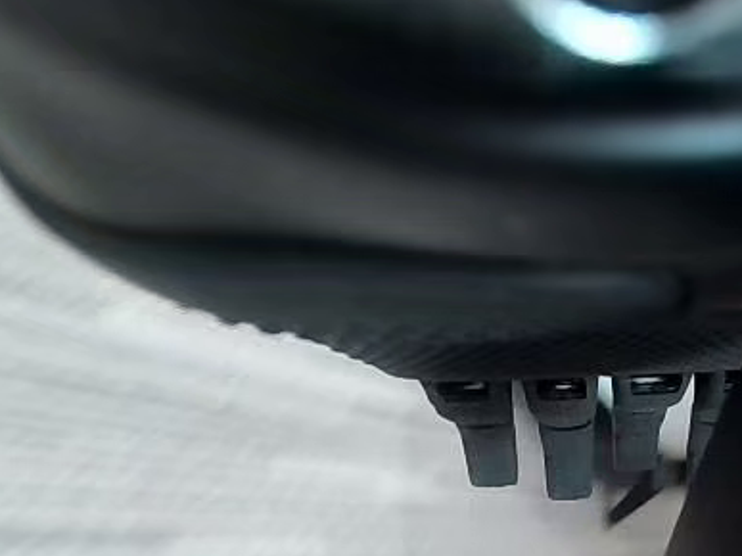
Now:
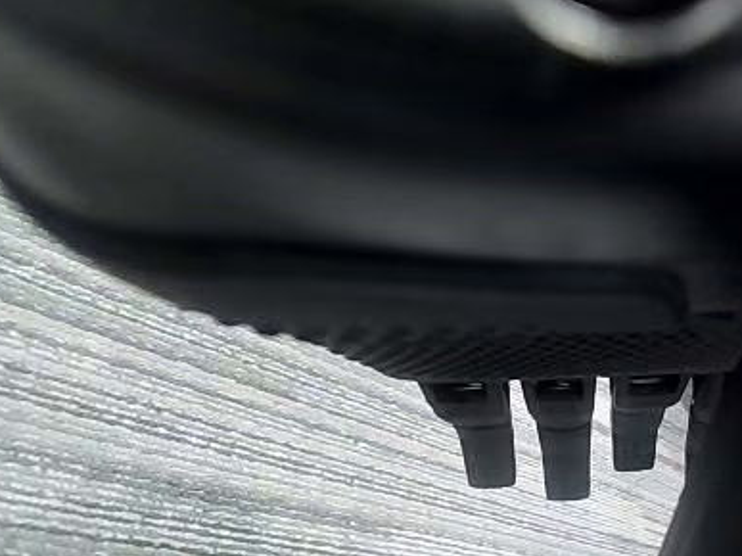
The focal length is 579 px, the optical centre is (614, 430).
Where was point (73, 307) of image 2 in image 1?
out of view
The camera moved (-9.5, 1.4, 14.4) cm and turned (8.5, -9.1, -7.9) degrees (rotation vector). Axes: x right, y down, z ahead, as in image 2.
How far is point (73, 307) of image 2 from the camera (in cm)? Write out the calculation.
Same point in image 1: out of view, so can't triangulate
Depth ~ 20.8 cm
